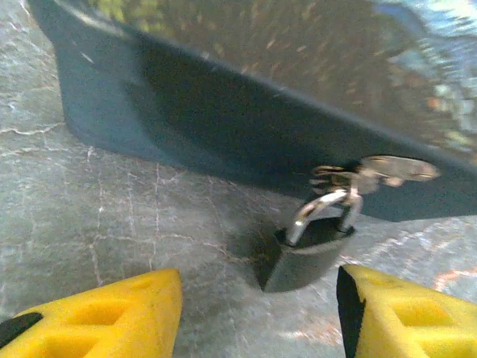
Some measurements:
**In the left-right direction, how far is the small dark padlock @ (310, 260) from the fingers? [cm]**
1.8 cm to the right, roughly.

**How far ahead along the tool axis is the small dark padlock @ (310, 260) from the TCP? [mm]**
Approximately 13 mm.

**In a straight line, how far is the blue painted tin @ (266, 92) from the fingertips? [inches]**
2.4 in away.

